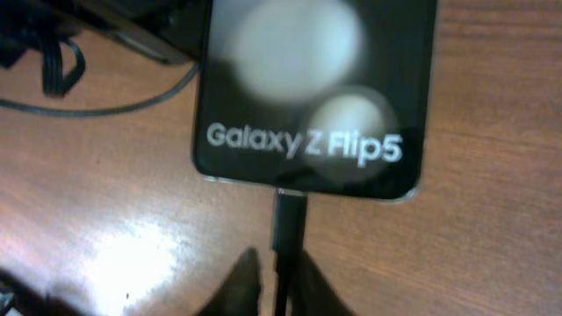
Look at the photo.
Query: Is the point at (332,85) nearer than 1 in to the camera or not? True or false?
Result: false
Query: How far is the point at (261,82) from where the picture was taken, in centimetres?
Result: ~7.8 cm
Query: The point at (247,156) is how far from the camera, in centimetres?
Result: ~7.9 cm
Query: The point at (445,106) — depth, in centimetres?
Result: ~19.6 cm
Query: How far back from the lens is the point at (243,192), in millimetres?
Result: ~245 mm
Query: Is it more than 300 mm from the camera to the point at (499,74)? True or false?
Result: false
